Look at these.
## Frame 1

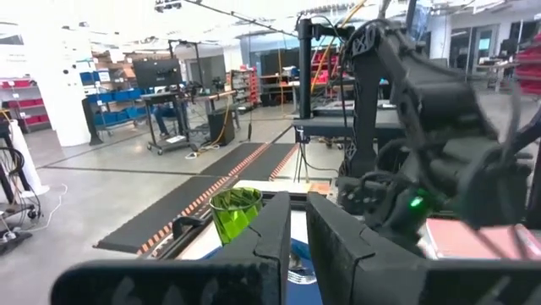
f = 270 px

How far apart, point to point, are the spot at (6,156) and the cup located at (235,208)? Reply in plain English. About 3.45 m apart.
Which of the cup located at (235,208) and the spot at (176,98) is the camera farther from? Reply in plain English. That would be the spot at (176,98).
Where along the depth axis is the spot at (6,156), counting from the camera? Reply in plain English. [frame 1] 2.72 m, roughly.
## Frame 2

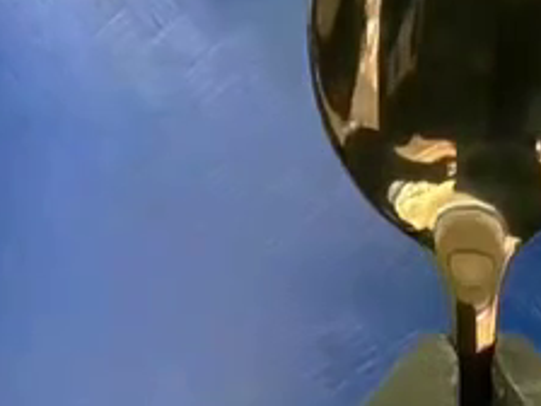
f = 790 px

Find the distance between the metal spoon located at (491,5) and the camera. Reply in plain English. About 0.09 m from the camera.
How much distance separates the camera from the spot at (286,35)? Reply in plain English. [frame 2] Estimated at 0.13 m.
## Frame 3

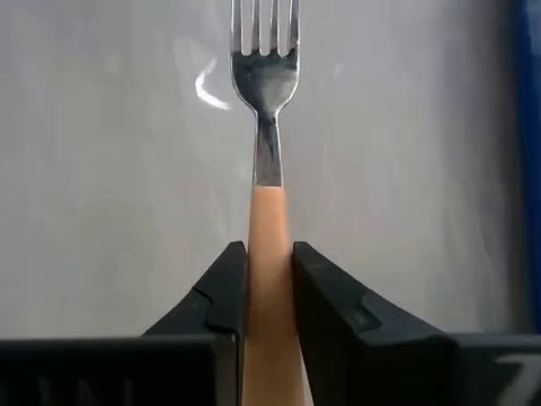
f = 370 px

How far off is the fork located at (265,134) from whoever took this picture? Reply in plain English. The camera is 0.12 m from the fork located at (265,134).
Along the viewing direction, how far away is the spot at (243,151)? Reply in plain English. Roughly 0.18 m from the viewpoint.
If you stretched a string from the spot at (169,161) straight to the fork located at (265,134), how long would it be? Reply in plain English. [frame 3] Roughly 0.09 m in a straight line.
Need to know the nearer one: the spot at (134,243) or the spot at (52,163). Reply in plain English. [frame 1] Pretty sure it's the spot at (134,243).
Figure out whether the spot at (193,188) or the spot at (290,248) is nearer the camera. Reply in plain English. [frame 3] It's the spot at (290,248).
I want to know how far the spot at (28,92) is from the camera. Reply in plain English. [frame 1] 5.06 m or so.
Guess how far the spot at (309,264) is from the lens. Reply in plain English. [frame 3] The depth is 0.09 m.
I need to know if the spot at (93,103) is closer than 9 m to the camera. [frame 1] Yes
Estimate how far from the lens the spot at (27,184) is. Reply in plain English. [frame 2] Depth: 0.15 m.
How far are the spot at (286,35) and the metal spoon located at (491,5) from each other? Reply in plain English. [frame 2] About 0.05 m.
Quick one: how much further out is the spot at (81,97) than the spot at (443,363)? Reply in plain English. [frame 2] by 0.06 m
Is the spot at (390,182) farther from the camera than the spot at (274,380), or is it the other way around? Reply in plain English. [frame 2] The spot at (274,380) is the farther one.
